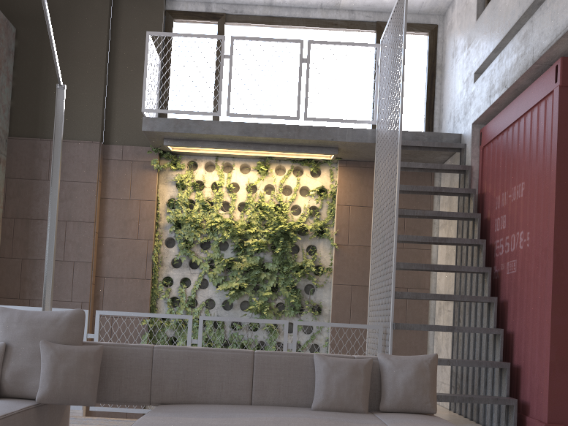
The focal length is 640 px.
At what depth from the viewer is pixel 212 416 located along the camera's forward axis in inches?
131

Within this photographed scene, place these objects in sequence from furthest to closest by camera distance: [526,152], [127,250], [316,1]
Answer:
[316,1], [127,250], [526,152]

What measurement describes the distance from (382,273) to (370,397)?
2.65 m

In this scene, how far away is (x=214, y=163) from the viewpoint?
8.44 metres

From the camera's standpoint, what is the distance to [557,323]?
16.3 feet

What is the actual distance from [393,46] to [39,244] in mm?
4784

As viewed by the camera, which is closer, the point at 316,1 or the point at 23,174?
the point at 23,174

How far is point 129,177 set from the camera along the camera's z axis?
8.25 m

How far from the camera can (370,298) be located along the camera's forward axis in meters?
7.03

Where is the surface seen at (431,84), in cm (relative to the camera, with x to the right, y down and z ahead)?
(192, -165, 869)

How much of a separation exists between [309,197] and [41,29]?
402 cm

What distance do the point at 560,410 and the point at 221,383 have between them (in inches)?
109

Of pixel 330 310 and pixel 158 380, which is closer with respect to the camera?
pixel 158 380

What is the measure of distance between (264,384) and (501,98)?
4.03m

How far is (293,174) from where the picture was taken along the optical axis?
865cm

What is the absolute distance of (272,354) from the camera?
3863 millimetres

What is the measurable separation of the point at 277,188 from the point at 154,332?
2.43 m

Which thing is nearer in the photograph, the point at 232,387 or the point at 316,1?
the point at 232,387

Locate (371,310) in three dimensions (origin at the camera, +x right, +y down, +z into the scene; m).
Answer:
(0.95, 1.05, 6.90)

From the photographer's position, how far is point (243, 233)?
8.17 m

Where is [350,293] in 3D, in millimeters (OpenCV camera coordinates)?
(836, 1012, 8018)

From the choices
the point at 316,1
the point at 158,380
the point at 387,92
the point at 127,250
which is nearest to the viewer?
the point at 158,380

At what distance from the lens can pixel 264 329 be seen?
8.08 m
